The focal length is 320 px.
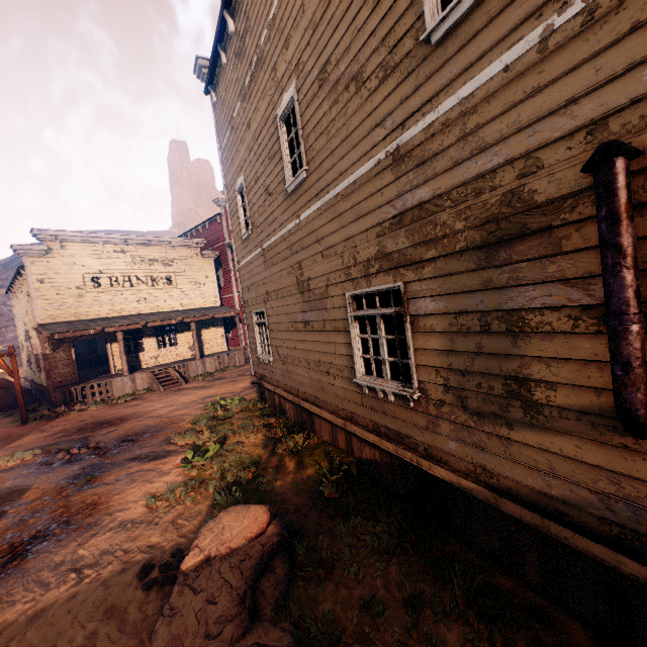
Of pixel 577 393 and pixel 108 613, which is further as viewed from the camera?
pixel 108 613

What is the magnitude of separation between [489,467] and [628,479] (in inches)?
47.7

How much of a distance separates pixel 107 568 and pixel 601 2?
7705 mm

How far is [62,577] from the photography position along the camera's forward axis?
441 cm

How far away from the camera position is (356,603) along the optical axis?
136 inches

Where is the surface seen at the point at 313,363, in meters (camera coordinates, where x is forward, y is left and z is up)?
(7.06, 0.21, -0.87)

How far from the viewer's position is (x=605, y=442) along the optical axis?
8.16 feet

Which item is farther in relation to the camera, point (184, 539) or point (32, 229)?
point (32, 229)

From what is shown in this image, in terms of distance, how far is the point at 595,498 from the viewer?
2.61 metres

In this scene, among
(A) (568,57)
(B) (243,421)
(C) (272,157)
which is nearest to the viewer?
(A) (568,57)

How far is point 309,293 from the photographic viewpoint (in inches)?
265

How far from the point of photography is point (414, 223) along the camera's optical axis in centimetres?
390

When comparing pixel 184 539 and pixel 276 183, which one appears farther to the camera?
pixel 276 183

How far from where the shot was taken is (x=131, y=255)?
19.3 m

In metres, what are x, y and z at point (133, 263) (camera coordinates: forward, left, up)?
(19.39, 11.36, 3.61)

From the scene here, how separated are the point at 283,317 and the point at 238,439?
344 cm

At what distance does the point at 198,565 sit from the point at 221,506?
60.8 inches

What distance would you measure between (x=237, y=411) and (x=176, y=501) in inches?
205

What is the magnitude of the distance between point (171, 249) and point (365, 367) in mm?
19664

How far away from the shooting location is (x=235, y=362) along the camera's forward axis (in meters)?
21.8

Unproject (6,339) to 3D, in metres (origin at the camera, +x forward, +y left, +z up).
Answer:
(36.81, 36.06, -1.78)

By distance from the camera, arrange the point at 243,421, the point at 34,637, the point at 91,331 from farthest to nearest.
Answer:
1. the point at 91,331
2. the point at 243,421
3. the point at 34,637

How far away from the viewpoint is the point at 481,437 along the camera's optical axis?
3494 mm
